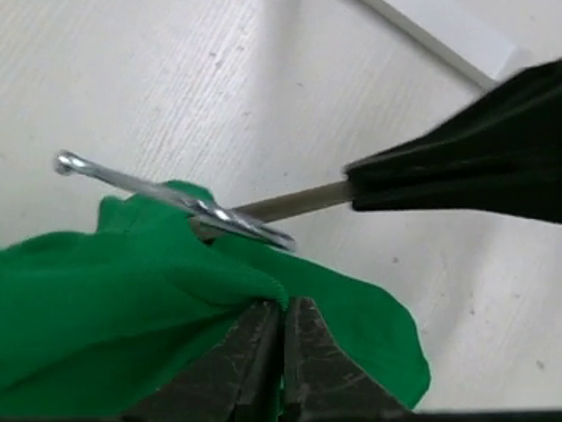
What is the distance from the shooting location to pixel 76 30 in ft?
1.309

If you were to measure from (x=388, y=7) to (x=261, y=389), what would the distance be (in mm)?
359

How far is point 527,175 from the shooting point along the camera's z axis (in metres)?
0.171

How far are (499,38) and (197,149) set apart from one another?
0.215 metres

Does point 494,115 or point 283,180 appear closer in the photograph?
point 494,115

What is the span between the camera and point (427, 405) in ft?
1.316

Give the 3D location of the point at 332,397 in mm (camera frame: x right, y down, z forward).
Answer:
(7, 25, 83)

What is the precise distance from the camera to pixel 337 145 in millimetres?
412

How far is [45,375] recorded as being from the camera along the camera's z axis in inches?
11.15

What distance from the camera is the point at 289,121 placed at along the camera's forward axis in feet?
1.344

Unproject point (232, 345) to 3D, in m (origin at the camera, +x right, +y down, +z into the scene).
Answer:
(-0.008, 0.023, 0.107)

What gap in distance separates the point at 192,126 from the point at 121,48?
0.066 m

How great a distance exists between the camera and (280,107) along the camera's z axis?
0.410 metres

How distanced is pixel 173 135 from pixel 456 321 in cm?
22.2

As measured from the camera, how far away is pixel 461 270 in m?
0.413

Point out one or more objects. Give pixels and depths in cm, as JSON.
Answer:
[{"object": "cloth", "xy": [342, 319], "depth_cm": 36.9}]

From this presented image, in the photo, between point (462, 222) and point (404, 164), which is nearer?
point (404, 164)
